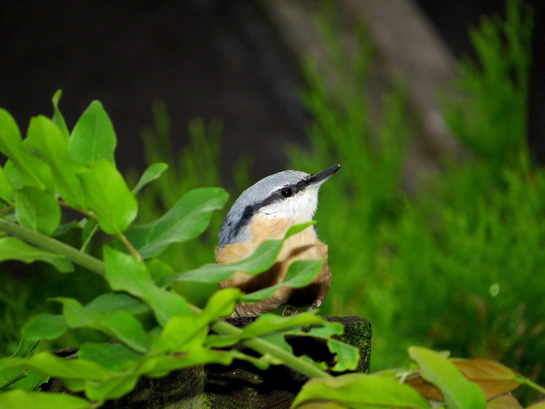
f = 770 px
width of the bird @ (273, 224) in scene (inches) = 1.9
the bird @ (273, 224) depth (inches) = 13.5
